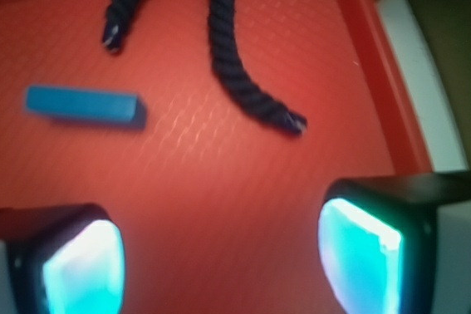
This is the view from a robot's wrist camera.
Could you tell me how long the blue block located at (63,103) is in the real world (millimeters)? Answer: About 62 millimeters.
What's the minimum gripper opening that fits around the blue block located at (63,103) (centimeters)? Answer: About 1.6 centimeters.
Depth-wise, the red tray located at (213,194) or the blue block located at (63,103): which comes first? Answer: The blue block.
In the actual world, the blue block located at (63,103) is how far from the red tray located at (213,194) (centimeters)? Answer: About 9.7 centimeters.
